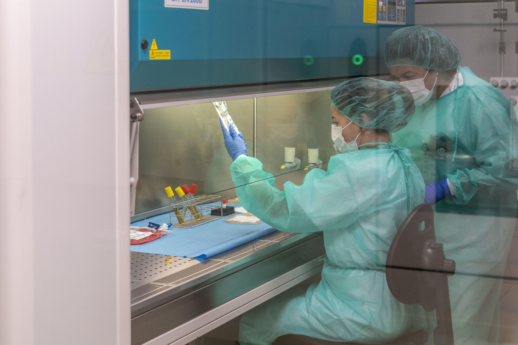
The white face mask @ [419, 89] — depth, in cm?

272.7

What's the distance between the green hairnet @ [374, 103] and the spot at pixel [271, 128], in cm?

42.0

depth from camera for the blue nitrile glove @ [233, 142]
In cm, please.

275.0

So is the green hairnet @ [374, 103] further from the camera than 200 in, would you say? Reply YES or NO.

NO

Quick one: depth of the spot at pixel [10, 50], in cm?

188.3

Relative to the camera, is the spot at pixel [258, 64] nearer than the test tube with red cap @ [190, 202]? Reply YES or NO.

YES

